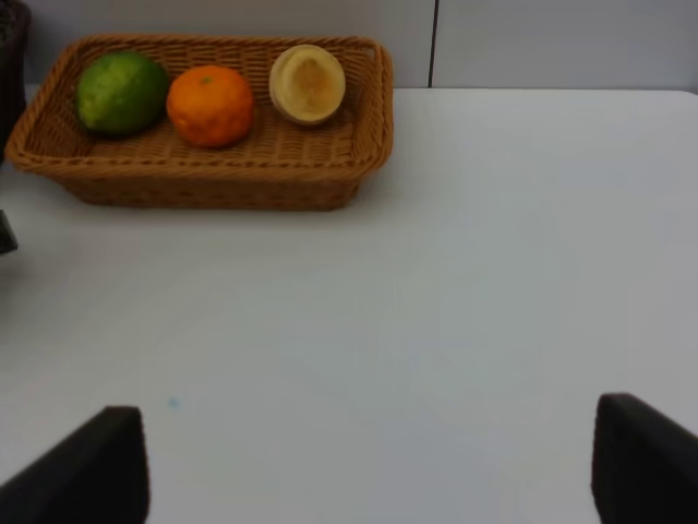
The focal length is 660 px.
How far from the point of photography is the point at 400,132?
68.1 centimetres

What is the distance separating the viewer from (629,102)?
0.725 meters

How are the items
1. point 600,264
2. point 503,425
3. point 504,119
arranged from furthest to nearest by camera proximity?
point 504,119 > point 600,264 > point 503,425

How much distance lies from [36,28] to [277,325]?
0.443 m

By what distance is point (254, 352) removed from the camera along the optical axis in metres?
0.484

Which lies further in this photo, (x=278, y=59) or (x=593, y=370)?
(x=278, y=59)

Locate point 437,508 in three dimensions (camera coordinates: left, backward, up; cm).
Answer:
(-5.2, -40.3, -14.7)

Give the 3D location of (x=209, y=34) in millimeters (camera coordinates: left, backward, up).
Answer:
(148, -702, 241)

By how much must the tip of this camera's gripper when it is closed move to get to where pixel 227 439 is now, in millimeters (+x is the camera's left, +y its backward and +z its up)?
(83, -313, -84)

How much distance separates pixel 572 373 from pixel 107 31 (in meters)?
0.566

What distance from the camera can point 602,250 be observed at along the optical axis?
56.5cm

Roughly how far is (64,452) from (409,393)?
0.377 metres

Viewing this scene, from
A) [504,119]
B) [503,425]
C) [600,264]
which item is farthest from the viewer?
[504,119]

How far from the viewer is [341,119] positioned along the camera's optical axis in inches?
27.21

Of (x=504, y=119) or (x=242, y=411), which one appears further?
(x=504, y=119)

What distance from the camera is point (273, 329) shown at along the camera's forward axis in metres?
0.499

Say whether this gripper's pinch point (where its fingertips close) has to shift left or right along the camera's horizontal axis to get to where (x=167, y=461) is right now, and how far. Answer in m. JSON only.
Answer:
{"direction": "left", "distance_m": 0.118}

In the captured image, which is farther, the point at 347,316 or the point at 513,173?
the point at 513,173

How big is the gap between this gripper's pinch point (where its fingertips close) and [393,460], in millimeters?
319

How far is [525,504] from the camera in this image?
1.328 ft

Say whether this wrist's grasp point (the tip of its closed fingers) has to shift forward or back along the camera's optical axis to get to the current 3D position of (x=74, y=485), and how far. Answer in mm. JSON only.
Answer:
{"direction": "back", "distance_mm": 27}

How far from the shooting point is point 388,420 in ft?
1.459

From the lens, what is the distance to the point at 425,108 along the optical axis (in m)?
0.712

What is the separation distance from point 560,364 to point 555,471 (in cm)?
8.6

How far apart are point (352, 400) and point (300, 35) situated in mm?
419

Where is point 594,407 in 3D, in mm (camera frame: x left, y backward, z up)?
(-165, -455, -97)

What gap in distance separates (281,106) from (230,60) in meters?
0.088
